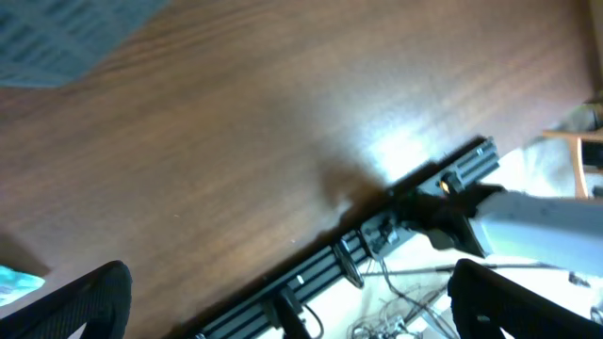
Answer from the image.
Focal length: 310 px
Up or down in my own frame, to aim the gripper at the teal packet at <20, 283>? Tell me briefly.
The gripper should go down.
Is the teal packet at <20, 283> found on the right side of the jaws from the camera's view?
No.
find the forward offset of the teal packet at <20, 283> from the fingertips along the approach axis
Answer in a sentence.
Along the gripper's pointing direction, the teal packet at <20, 283> lies ahead of the fingertips by 6.6 in.
